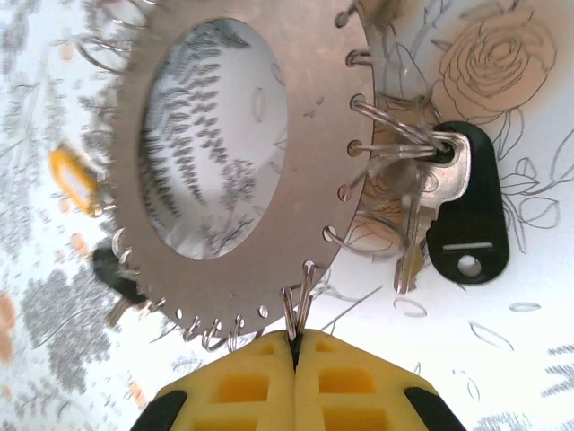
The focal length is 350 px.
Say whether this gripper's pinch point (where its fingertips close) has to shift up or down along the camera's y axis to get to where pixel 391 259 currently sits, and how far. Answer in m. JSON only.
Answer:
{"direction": "up", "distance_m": 0.021}

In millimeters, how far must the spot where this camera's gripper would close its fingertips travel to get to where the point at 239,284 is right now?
30

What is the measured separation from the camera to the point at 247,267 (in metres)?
0.111

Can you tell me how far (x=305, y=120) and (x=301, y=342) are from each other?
57 millimetres

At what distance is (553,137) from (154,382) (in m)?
0.215

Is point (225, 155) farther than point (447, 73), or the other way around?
point (225, 155)

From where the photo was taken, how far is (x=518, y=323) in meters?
0.101

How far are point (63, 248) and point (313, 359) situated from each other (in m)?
0.215

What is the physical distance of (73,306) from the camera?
0.231 meters

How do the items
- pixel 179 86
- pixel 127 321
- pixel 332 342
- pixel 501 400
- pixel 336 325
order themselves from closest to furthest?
pixel 332 342 < pixel 501 400 < pixel 336 325 < pixel 179 86 < pixel 127 321

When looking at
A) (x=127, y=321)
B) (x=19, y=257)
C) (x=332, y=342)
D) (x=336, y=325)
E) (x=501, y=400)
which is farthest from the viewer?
(x=19, y=257)

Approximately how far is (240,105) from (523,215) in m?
0.103

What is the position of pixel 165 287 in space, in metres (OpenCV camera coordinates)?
(-0.048, 0.028, 0.135)

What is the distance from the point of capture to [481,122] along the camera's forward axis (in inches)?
3.85

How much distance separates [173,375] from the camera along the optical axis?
0.188 meters

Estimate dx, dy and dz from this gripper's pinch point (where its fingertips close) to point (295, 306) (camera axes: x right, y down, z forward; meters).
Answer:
(0.000, -0.010, 0.007)

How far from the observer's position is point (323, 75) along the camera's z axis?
0.303 feet

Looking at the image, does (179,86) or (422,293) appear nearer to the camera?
(422,293)

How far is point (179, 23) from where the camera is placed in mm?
143

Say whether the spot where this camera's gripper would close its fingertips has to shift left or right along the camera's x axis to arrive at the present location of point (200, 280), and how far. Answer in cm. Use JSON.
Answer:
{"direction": "left", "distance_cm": 3.3}

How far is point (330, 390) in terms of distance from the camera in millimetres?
71

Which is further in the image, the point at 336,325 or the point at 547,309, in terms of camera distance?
the point at 336,325

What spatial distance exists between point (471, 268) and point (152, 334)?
0.540 ft

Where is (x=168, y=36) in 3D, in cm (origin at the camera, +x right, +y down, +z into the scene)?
(-5.2, -7.6, 14.8)

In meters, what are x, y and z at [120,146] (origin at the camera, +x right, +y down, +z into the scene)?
(-0.082, -0.033, 0.169)

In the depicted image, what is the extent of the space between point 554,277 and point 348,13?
89 mm

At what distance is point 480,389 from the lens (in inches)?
4.31
